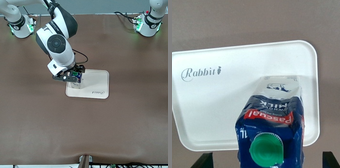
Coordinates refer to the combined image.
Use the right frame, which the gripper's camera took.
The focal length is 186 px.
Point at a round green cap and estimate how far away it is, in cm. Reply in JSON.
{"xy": [265, 150], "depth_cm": 17.2}
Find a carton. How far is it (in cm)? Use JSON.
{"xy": [272, 139], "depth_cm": 17.3}
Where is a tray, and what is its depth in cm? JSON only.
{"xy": [202, 111], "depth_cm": 38.8}
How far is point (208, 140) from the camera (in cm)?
40.7
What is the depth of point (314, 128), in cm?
38.8
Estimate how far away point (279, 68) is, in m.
0.359
